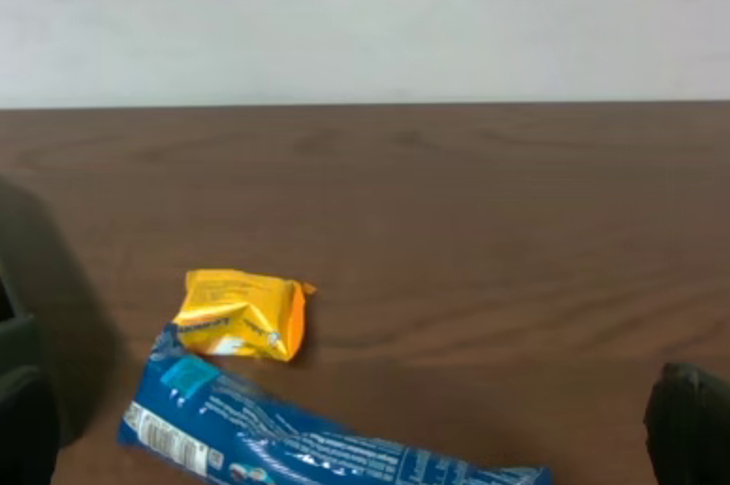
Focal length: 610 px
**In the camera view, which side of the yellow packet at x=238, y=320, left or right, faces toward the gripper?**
right

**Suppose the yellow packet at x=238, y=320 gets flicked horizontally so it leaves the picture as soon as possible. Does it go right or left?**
left

